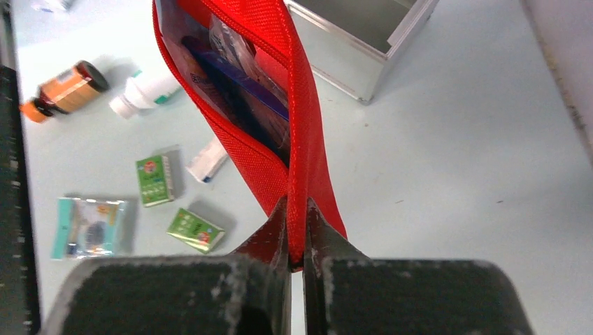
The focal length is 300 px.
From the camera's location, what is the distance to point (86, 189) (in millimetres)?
395

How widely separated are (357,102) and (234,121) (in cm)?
27.8

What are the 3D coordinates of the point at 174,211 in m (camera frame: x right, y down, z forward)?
(-0.159, 0.054, 0.383)

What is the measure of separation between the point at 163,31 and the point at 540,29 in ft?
1.566

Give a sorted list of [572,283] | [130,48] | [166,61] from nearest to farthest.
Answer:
1. [166,61]
2. [572,283]
3. [130,48]

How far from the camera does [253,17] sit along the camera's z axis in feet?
0.393

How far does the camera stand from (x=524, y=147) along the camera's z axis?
37.2 cm

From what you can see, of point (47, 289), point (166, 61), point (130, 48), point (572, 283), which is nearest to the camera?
point (166, 61)

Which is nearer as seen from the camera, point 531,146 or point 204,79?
point 204,79

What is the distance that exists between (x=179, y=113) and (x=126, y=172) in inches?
4.11

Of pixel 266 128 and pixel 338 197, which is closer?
pixel 266 128

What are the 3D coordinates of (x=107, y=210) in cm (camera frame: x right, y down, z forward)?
(-24.2, 5.3, 37.7)

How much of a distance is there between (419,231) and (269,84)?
0.294 metres

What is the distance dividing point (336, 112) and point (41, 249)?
42.2cm

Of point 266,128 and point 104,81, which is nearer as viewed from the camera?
point 266,128

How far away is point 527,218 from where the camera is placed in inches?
14.09

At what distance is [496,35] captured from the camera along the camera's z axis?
1.308 ft

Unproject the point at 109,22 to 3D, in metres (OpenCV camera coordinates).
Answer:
(-0.277, -0.214, 0.435)

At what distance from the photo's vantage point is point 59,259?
0.377 m

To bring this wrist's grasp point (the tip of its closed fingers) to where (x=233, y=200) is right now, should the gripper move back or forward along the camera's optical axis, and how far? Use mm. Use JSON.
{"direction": "forward", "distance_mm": 232}

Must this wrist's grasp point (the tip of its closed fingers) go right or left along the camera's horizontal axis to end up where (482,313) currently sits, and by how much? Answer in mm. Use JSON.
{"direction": "right", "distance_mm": 19}

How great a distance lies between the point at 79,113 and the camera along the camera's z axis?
0.414 m

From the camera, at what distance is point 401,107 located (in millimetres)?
389

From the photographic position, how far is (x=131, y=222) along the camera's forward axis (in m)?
0.384

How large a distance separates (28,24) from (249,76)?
0.507 m

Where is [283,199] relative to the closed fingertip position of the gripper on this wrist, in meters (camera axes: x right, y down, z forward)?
(-0.006, -0.003, -0.013)

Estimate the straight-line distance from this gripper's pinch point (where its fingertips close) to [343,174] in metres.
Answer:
0.237
